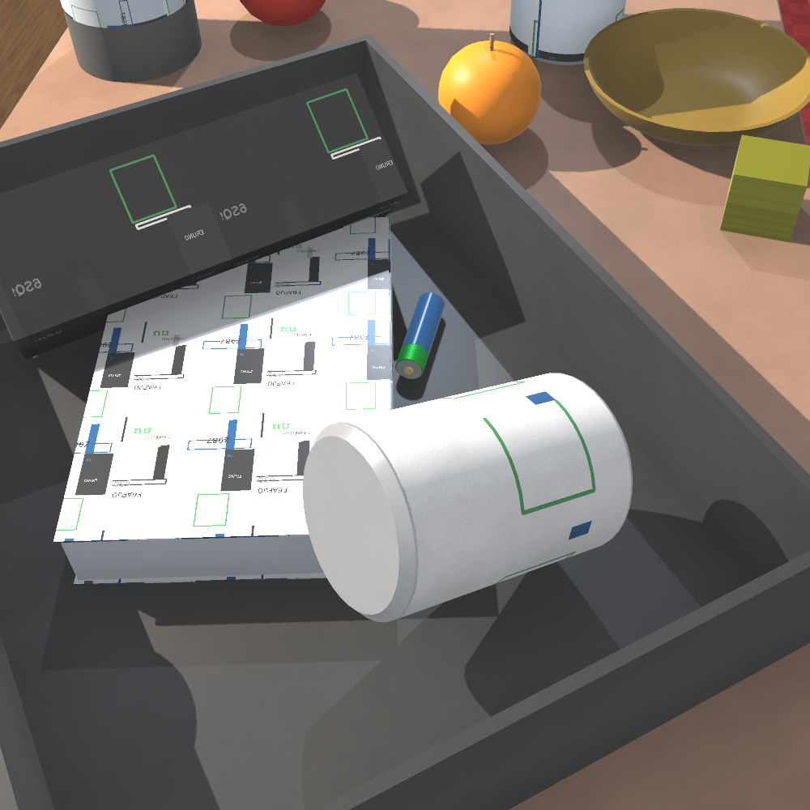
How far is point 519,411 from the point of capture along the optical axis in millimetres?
398

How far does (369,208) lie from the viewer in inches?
21.31

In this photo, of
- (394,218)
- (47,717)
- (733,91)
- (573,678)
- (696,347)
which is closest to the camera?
(573,678)

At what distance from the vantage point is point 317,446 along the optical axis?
15.47 inches

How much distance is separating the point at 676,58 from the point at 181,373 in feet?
1.380

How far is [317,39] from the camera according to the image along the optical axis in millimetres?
762

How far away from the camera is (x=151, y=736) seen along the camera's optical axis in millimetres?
414

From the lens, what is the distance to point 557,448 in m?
0.394

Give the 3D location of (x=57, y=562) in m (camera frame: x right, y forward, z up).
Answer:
(-0.152, 0.468, -0.069)

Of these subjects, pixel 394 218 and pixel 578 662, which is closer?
pixel 578 662

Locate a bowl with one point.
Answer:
(698, 75)

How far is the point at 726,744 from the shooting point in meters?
0.409

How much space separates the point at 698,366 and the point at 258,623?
211 mm

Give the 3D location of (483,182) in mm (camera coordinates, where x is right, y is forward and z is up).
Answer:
(40, 545, 113)

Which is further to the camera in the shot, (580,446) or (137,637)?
(137,637)

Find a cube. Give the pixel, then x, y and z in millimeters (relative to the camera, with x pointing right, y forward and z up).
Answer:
(766, 188), at (197, 582, 118)

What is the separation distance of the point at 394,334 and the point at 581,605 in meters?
0.181

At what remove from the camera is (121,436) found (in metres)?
0.472

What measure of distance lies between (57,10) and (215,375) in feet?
3.048
